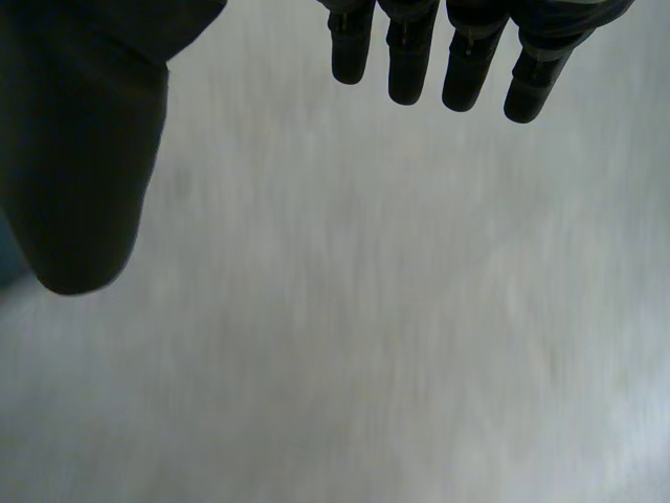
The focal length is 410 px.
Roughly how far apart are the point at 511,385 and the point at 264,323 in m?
0.631

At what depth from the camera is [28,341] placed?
2.032ft

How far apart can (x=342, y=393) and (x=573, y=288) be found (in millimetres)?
576

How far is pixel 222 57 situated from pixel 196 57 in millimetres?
36

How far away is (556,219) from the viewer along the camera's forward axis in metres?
0.856

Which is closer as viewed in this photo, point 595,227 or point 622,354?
point 595,227

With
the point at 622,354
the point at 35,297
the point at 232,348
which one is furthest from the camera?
the point at 622,354

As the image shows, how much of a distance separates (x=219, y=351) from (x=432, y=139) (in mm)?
524

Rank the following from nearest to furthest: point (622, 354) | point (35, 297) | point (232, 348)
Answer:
point (35, 297)
point (232, 348)
point (622, 354)

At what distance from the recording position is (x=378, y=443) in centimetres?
90.5

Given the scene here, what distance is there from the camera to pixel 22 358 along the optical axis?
0.625 metres

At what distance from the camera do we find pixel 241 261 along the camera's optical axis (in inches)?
26.78

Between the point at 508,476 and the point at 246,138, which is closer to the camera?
the point at 246,138

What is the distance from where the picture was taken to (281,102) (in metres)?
0.622

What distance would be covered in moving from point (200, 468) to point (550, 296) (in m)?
0.819

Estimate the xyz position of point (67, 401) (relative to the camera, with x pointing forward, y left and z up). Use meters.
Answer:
(0.668, 0.432, -0.252)

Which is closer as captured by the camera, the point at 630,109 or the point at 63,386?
the point at 63,386

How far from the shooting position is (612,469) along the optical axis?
123.9 cm

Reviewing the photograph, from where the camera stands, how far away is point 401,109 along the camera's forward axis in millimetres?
680

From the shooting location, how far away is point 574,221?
873mm

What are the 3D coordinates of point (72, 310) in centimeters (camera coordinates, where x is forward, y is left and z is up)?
(62.4, 39.4, -9.6)

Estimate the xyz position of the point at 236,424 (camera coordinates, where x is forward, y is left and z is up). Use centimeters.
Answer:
(77.7, 18.0, -33.5)

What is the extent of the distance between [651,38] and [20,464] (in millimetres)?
1366
